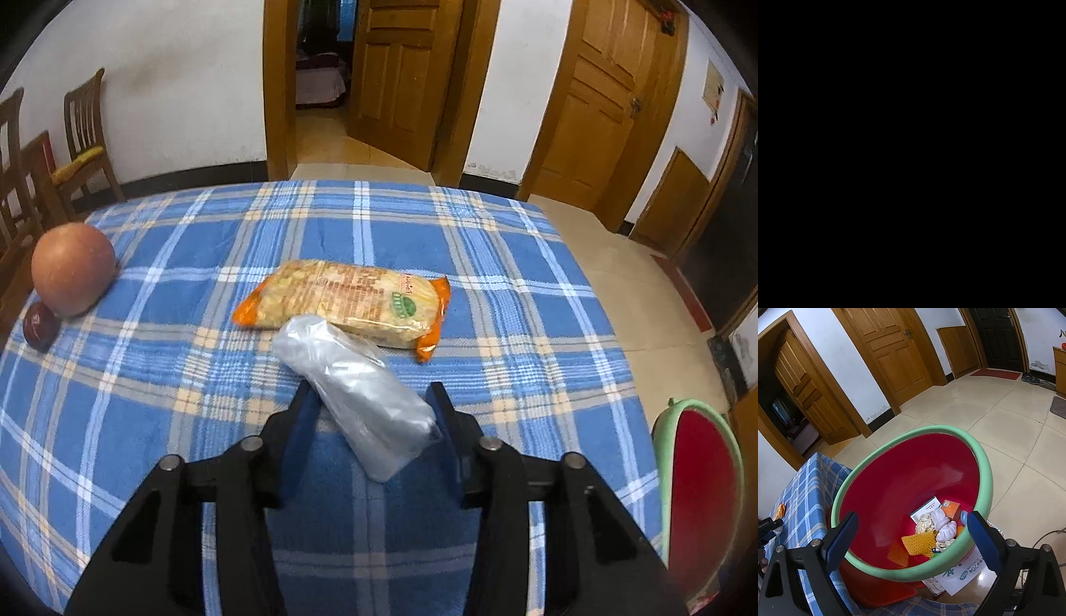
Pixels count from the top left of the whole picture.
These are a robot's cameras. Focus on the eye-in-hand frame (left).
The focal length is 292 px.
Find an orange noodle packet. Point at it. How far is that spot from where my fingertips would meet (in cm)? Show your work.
Where the fingertips would meet: at (375, 389), depth: about 13.1 cm
Orange noodle packet: at (346, 303), depth: about 13.4 cm
Forward = object depth - fingertip depth = 13.4 - 13.1 = 0.3 cm
Right of the fingertips: about -1.3 cm
Down from the fingertips: about -3.9 cm
Straight-line distance = sqrt(forward^2 + right^2 + down^2) = sqrt(0.3^2 + (-1.3)^2 + (-3.9)^2) = 4.1 cm
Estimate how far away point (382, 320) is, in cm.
13.0
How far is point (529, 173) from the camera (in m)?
1.29
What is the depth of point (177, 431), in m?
0.10
